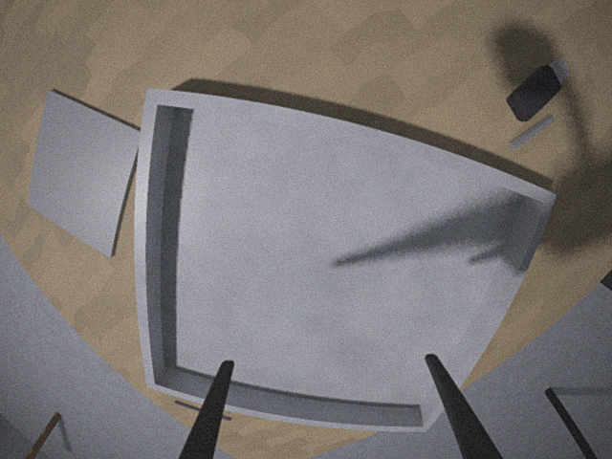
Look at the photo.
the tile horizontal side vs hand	left
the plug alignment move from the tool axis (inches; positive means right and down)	[+5.0, -5.0]
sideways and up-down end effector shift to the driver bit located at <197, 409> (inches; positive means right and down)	[-4.4, +5.6]
